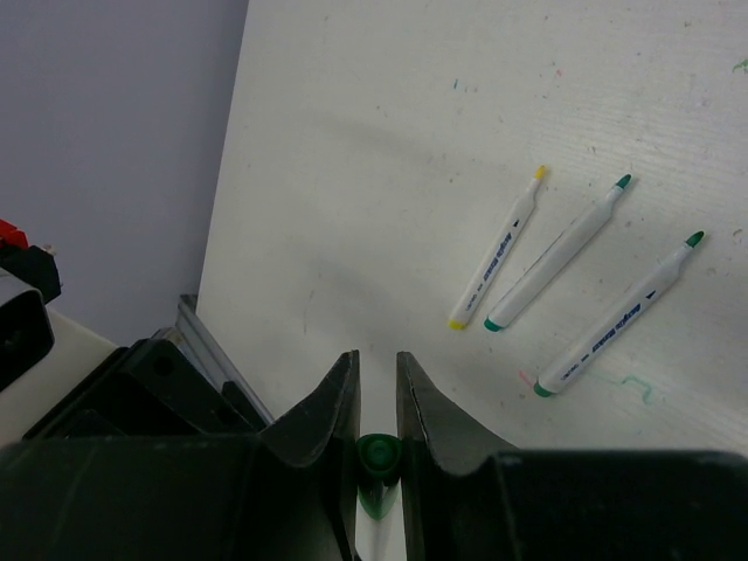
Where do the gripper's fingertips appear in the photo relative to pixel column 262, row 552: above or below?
The gripper's fingertips appear above pixel column 262, row 552 in the photo.
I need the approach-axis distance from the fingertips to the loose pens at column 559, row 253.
8.8 cm ahead.
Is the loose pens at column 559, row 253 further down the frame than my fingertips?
No.
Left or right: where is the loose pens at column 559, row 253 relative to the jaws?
Should be right.
